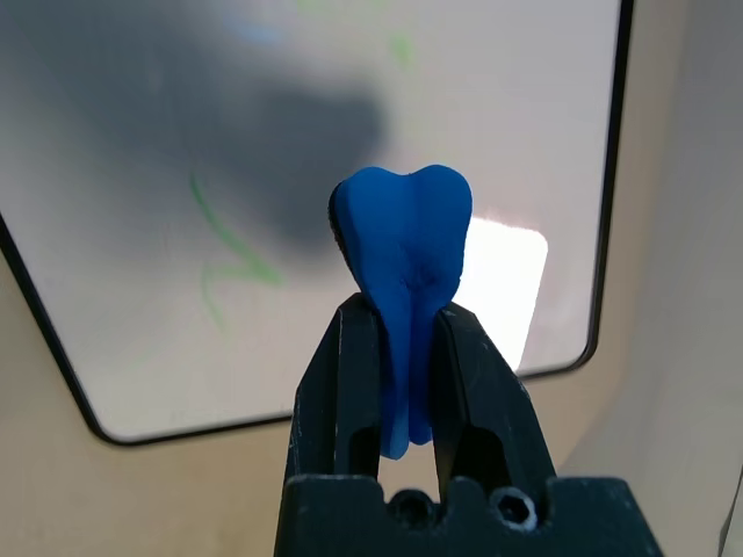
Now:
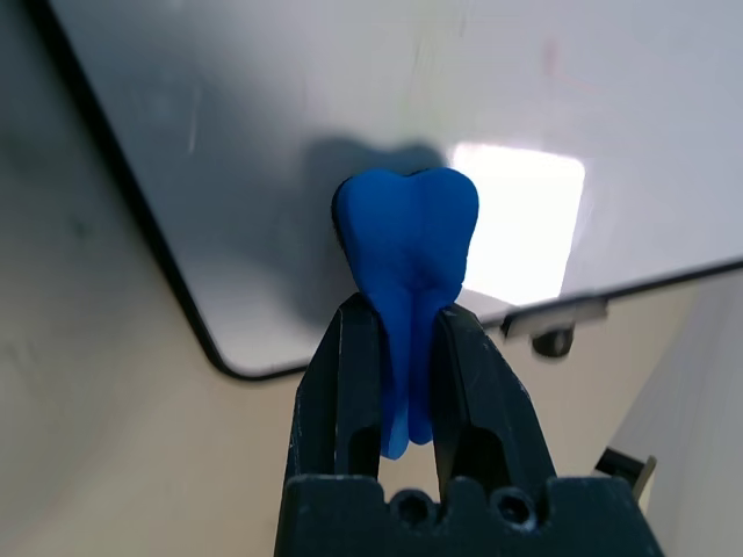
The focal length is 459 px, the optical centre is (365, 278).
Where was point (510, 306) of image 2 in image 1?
hidden
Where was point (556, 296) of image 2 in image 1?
hidden
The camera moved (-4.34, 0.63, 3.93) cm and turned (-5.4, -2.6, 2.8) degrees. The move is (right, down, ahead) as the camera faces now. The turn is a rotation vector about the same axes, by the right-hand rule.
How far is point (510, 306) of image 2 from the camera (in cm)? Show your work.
Same point in image 1: hidden, so can't triangulate
Depth by eye ≈ 14.3 cm
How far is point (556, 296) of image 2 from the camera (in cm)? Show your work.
Same point in image 1: hidden, so can't triangulate
Depth by eye ≈ 14.4 cm
